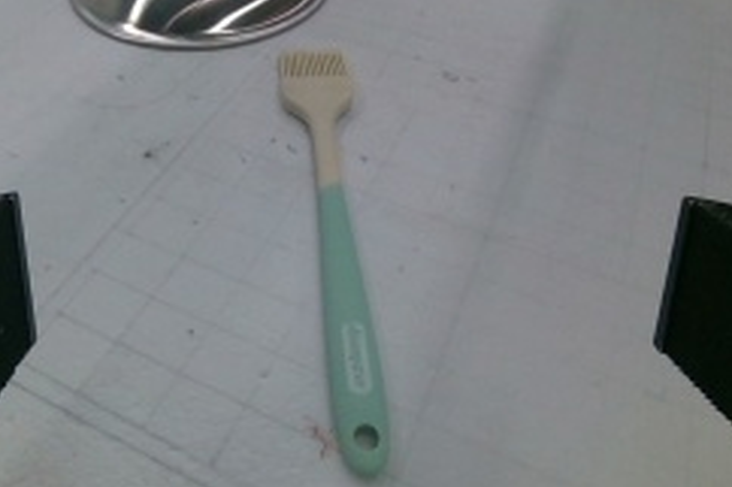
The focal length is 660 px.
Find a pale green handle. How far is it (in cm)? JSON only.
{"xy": [361, 415], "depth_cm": 18.6}
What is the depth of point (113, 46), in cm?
33.0
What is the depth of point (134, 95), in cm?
30.2
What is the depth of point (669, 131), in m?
0.285
